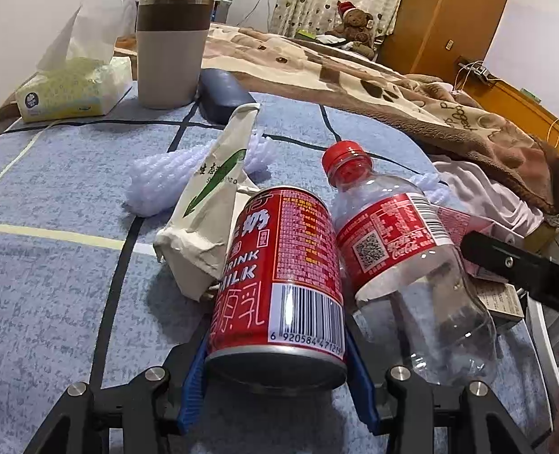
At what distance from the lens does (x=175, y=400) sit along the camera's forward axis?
6.3 cm

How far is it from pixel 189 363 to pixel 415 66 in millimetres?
2168

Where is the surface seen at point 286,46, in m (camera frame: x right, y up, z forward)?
(0.029, 0.748, 0.968)

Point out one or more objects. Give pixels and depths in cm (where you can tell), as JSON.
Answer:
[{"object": "grey-brown cup", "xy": [170, 54], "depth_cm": 23.5}, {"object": "tissue pack", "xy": [71, 90], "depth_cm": 20.9}, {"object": "red cap", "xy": [347, 163], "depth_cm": 13.6}, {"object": "crumpled paper bag", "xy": [210, 203], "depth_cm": 11.5}, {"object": "blue table cloth", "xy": [34, 284]}, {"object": "red milk can", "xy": [282, 275], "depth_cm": 9.0}]

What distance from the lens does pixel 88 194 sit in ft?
0.529

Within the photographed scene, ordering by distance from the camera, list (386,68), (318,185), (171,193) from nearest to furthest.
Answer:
(171,193) < (318,185) < (386,68)

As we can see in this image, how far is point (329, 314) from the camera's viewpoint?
0.278 feet

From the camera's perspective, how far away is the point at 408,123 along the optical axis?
0.490 m

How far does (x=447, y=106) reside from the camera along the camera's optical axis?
831mm

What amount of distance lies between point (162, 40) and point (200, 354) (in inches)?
11.41

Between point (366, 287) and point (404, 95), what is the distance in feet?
3.376

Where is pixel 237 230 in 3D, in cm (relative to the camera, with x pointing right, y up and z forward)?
(-1.8, -0.2, 11.9)

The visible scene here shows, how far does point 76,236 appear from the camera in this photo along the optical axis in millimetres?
137

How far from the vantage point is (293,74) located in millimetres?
683

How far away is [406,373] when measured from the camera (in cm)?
7.0

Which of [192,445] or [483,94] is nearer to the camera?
[192,445]

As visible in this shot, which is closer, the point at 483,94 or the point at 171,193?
the point at 171,193

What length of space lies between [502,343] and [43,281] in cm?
31.8
